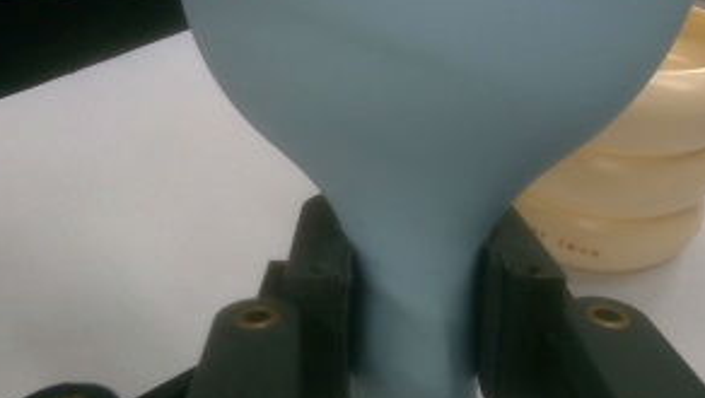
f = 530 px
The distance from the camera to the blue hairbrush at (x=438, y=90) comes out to 6 cm.
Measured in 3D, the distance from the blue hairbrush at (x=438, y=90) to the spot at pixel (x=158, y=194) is 27 cm.
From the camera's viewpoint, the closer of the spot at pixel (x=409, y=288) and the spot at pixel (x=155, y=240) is the spot at pixel (x=409, y=288).
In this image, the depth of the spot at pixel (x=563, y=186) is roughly 22 cm.
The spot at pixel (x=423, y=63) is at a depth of 6 cm.
